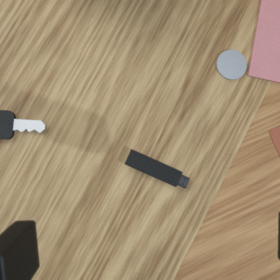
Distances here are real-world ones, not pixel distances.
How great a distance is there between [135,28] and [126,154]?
96 millimetres

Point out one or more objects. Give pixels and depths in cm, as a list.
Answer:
- key (7,125): 22.4 cm
- coin (231,65): 23.4 cm
- plug (156,169): 22.1 cm

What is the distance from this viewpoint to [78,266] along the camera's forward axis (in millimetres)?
220

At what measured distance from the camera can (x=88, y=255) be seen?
0.220 metres

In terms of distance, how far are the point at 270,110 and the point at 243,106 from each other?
0.86 inches

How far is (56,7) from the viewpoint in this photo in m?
0.237

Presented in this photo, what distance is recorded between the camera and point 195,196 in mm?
226

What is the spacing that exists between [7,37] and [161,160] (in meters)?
0.146

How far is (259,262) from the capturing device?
223 millimetres

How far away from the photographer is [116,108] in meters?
0.231

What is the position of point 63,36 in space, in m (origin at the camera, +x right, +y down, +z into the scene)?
(-0.057, -0.077, 0.235)

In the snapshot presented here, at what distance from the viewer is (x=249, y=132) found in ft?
0.761

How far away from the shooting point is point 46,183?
224 millimetres

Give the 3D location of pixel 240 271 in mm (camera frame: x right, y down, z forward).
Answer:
(73, 95, 222)

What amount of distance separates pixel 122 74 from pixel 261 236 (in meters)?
0.159
